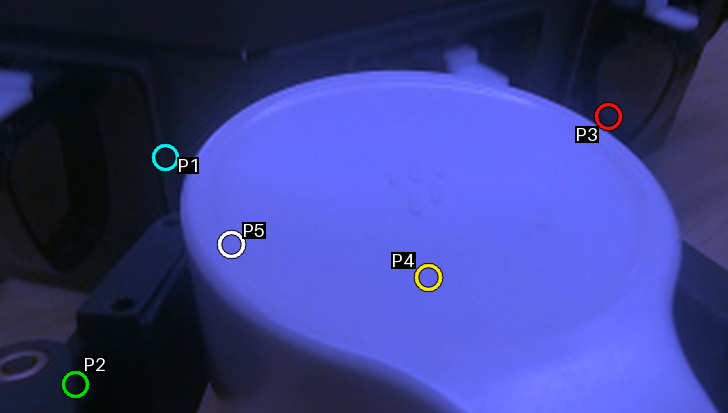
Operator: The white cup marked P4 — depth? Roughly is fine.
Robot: 0.06 m
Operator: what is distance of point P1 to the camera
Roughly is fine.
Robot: 0.17 m
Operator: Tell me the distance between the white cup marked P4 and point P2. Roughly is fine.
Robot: 0.04 m
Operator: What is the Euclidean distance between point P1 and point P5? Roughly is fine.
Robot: 0.11 m
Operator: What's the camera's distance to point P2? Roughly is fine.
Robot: 0.06 m
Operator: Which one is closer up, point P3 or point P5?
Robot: Point P5
